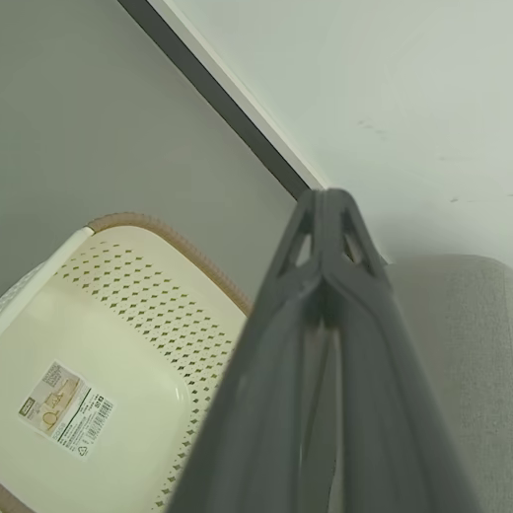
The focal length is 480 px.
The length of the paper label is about 3.3 inches.
